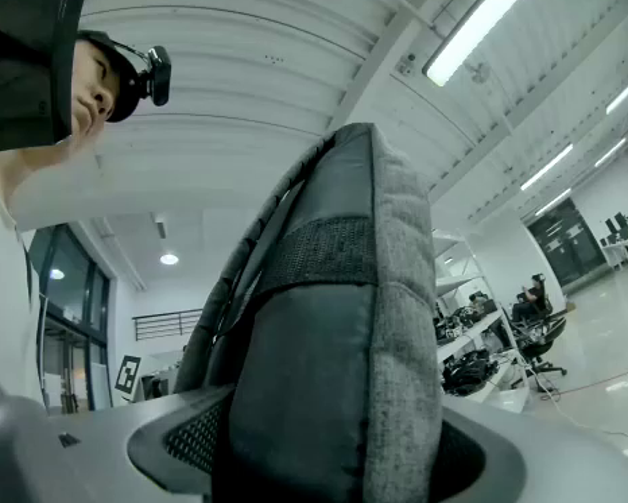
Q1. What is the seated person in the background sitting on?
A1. An office chair

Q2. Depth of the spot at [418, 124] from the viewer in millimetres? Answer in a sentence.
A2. Its depth is about 1794mm.

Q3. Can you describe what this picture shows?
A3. A dark and grey padded fabric item stands close to the camera in a bright white workspace, with a person wearing a cap and a head-mounted device at the left and shelves and a seated person behind.

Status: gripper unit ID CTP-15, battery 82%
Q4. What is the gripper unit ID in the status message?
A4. The gripper unit ID is CTP-15.

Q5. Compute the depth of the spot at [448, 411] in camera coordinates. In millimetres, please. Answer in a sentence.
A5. The spot at [448, 411] sits about 58mm away.

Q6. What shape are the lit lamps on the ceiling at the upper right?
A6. They are long, straight strips.

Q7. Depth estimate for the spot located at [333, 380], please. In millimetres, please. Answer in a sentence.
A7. The camera is 63mm from the spot located at [333, 380].

